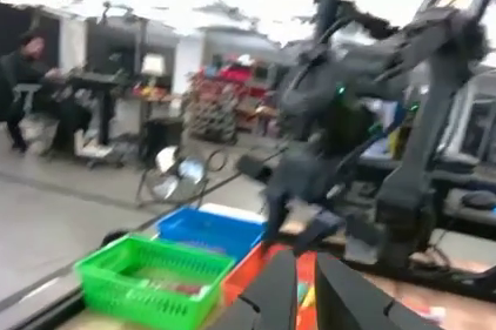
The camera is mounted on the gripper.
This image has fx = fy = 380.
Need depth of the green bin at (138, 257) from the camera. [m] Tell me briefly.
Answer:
Looks like 0.504 metres.
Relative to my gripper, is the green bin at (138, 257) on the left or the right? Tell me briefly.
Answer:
Left.
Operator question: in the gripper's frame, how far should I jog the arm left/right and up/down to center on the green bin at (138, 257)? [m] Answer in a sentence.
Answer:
It's 0.191 metres left and 0.186 metres down.
